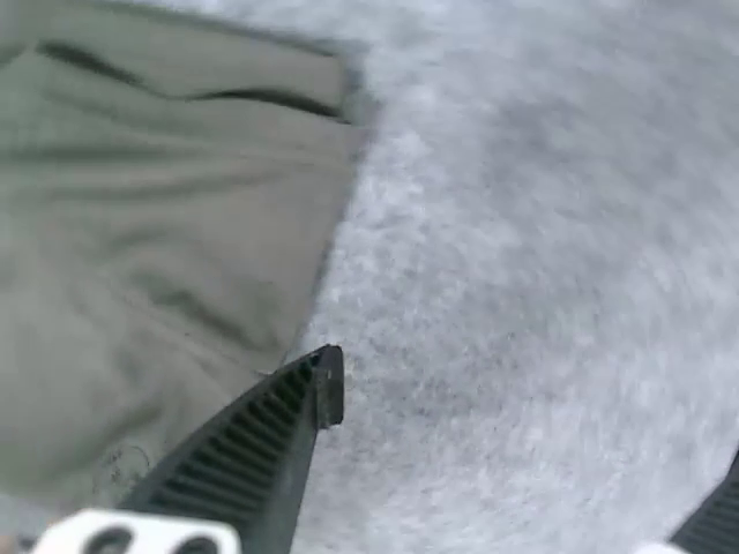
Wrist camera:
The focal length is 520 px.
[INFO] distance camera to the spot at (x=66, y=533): 0.070 m
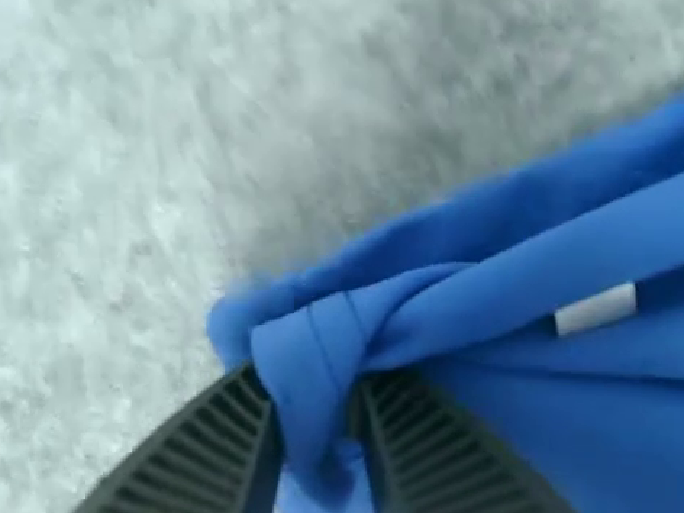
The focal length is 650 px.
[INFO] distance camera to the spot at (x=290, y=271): 0.141 m
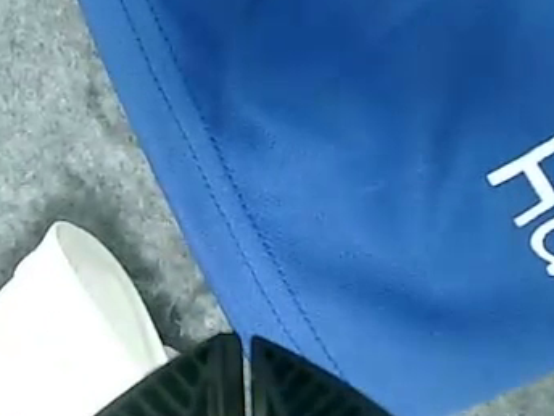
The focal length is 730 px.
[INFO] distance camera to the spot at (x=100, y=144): 0.195 m
